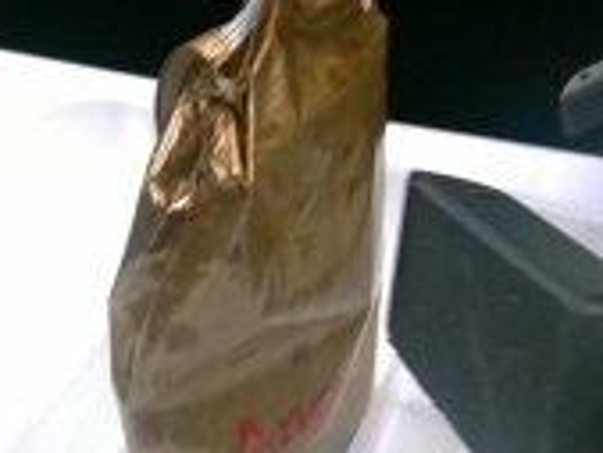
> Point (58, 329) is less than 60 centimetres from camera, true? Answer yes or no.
yes
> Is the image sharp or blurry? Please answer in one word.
Blurry
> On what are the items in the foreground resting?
On a white surface
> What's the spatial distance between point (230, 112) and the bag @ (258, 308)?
3.4 centimetres
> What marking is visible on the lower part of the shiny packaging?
Red lettering that begins with "An" is visible there.
